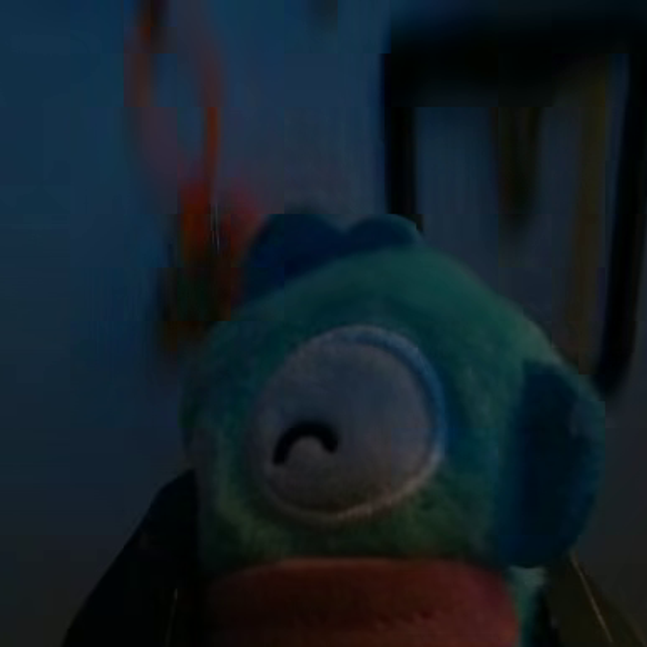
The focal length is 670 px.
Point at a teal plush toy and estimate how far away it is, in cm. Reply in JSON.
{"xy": [397, 443], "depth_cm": 7.1}
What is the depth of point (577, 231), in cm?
19.1
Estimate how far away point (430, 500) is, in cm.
7.0
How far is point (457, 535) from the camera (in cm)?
7.0
